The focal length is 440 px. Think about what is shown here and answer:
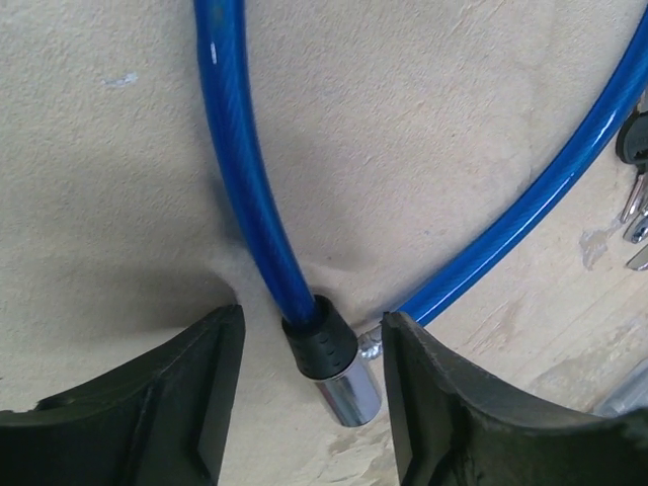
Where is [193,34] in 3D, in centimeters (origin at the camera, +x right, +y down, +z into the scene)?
(-3.2, -5.1, 10.7)

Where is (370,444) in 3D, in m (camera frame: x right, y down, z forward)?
(0.025, 0.109, 0.233)

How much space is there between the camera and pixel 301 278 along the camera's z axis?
14.0 centimetres

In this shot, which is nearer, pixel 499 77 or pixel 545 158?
pixel 499 77

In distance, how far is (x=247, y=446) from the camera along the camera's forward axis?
0.631ft

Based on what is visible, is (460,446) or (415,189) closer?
(460,446)

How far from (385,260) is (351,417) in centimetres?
6.3

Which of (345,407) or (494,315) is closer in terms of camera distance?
(345,407)

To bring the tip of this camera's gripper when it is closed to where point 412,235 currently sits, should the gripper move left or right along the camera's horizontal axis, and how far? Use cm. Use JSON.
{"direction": "right", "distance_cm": 3.9}

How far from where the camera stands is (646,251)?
0.814 ft

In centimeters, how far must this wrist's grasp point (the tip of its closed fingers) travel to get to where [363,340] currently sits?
3.6

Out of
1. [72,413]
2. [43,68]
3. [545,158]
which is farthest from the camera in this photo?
[545,158]

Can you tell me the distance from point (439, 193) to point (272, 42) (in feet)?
0.274

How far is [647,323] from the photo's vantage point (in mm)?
308

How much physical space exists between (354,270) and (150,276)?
7.3cm

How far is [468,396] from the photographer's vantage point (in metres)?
0.074

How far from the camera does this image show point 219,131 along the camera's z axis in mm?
111

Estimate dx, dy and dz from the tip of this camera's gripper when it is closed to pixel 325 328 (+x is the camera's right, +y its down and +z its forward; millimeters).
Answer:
(5, 3, -1)

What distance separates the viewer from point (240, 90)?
108mm

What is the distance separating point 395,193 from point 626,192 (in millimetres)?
142

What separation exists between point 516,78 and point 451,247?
2.71 inches

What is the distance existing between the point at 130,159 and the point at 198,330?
0.048 metres

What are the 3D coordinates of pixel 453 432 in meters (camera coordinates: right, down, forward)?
(0.020, 0.029, 0.066)

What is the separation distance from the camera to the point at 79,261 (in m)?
0.123

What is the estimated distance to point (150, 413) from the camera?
2.90 inches

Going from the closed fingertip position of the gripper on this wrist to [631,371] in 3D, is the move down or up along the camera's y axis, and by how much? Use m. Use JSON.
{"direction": "down", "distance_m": 0.078}

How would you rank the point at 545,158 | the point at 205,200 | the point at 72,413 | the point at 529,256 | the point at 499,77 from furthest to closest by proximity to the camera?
the point at 529,256 > the point at 545,158 > the point at 499,77 > the point at 205,200 > the point at 72,413
